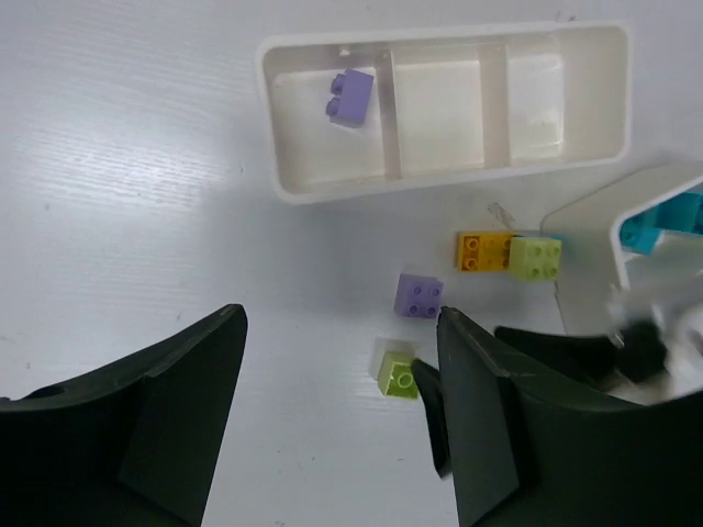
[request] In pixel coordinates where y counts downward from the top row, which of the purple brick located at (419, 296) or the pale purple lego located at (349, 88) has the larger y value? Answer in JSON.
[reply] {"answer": "the purple brick"}
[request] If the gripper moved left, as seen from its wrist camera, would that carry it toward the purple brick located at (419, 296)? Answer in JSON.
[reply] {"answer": "no"}
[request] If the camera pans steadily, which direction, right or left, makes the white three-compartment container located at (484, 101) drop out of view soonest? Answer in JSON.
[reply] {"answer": "left"}
